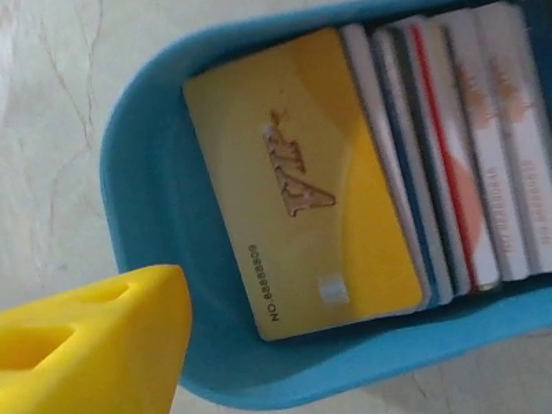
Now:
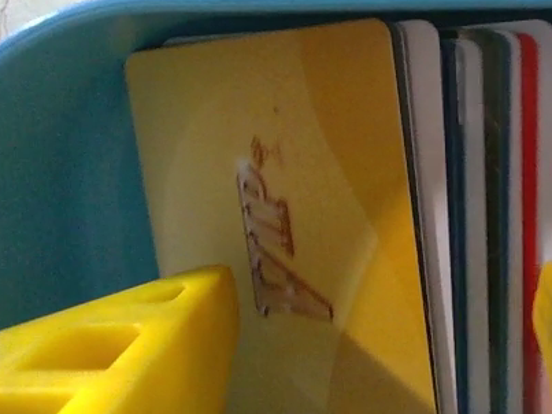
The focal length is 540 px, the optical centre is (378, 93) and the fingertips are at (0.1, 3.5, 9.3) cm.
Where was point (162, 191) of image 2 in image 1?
[216, 158]
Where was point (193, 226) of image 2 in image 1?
[241, 172]
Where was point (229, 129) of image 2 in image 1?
[254, 109]
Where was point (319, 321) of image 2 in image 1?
[328, 207]
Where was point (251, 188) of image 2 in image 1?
[273, 140]
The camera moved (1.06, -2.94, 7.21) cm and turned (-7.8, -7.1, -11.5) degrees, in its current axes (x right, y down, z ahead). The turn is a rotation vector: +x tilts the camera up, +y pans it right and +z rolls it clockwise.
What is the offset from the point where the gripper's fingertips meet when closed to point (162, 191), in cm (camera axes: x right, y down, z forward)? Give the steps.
Same point in image 1: (216, 158)
Lens distortion: small
Corrected for the turn = (216, 158) rotated by (7.8, 7.1, 11.5) degrees = (285, 58)
Parallax in y = 58 - 191 = -133 px
Pixels from centre = 58 - 93 = -35 px
Depth = (focal length * move down - pixels from centre * move ahead) / parallax = (540 * (-2.94) - (-35) * 7.21) / (-133) = (-1587.6 - (-252.35)) / (-133) = -1335.25 / (-133) = 10.0 cm
Right of the camera = (x - centre x) * depth / focal length = (162 - 378) * 10.0 / 540 = -4.0 cm
Down from the camera = (y - centre y) * depth / focal length = (191 - 93) * 10.0 / 540 = 1.8 cm
Offset = (right, down, depth) - fingertips = (-4.0, 1.8, 10.0) - (0.1, 3.5, 9.3) = (-4.1, -1.7, 0.7) cm
Between the fingers? maybe
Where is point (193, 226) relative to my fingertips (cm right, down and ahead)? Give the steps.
Same point in image 1: (241, 172)
Lens distortion: small
Corrected for the turn = (241, 172) rotated by (7.8, 7.1, 11.5) degrees = (306, 76)
Parallax in y = 76 - 226 = -150 px
Pixels from centre = 76 - 93 = -17 px
Depth = (focal length * move down - pixels from centre * move ahead) / parallax = (540 * (-2.94) - (-17) * 7.21) / (-150) = (-1587.6 - (-122.57)) / (-150) = -1465.03 / (-150) = 9.8 cm
Right of the camera = (x - centre x) * depth / focal length = (193 - 378) * 9.8 / 540 = -3.4 cm
Down from the camera = (y - centre y) * depth / focal length = (226 - 93) * 9.8 / 540 = 2.4 cm
Offset = (right, down, depth) - fingertips = (-3.4, 2.4, 9.8) - (0.1, 3.5, 9.3) = (-3.5, -1.1, 0.5) cm
Between the fingers? maybe
